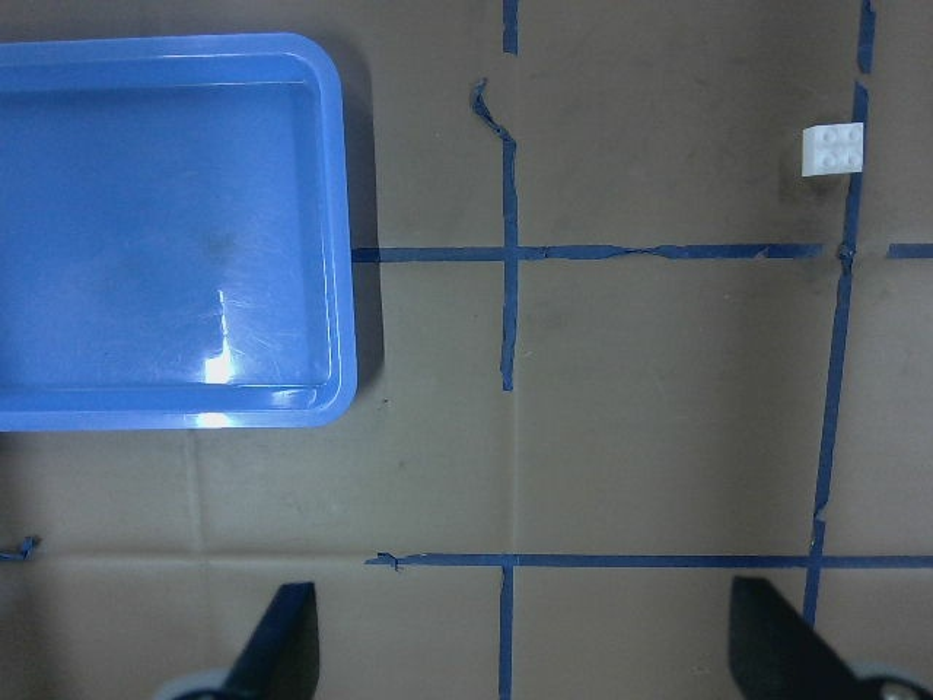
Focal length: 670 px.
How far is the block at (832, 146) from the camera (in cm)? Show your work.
Physical size ≈ 3.2 cm
Endpoints: (832, 124), (832, 174)
Size in the image = 174 - 124 = 50 px
Distance from the camera = focal length × physical size / size in the image = 670 × 3.2 / 50 = 42.9 cm
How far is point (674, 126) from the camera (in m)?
0.46
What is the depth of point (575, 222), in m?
0.48
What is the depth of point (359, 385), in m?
0.51
